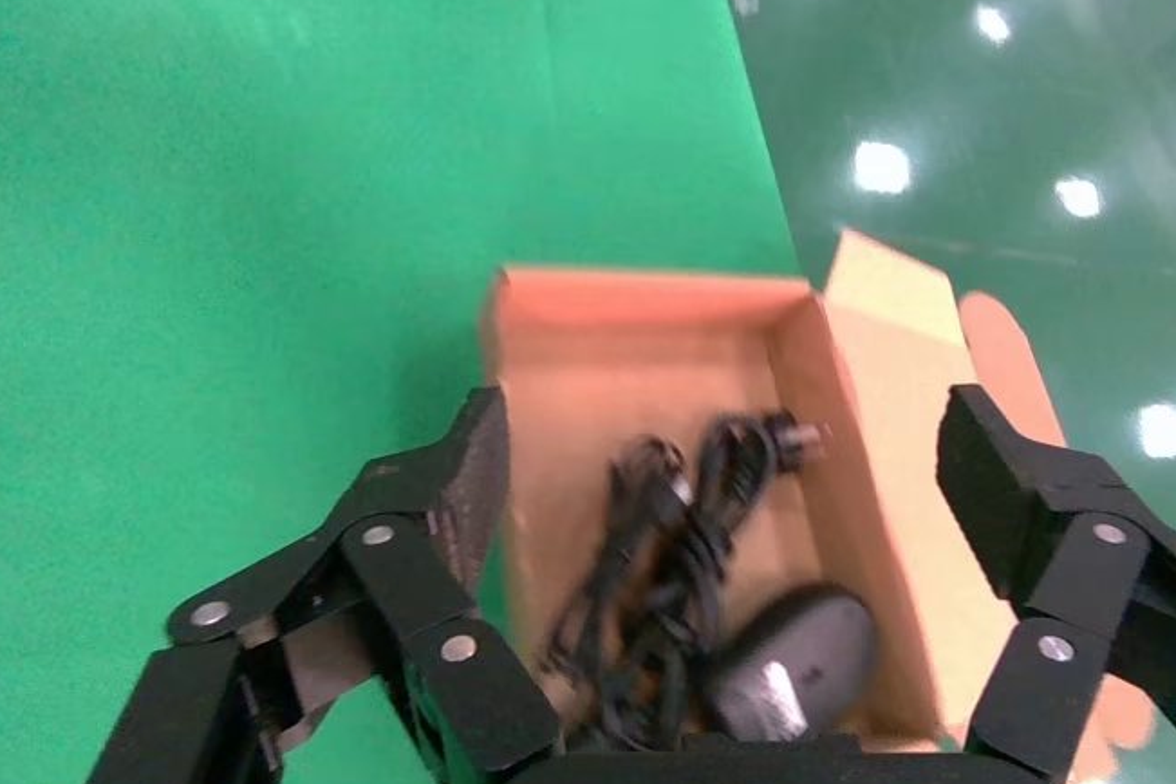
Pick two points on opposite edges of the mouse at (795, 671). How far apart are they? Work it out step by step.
True span ≈ 6.0 cm
Opposite edges: (751, 622), (839, 720)
Apparent span = √((839 − 751)² + (720 − 622)²) = 132 px
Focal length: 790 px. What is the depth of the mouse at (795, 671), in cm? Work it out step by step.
Depth = focal length × true span / apparent span = 790 × 6.0 / 132 = 35.9 cm
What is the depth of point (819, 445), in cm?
42.3
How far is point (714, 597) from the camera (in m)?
0.358
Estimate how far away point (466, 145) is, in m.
0.440
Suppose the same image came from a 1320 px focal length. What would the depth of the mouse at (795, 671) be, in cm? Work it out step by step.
Depth = focal length × true span / apparent span = 1320 × 6.0 / 132 = 60.0 cm
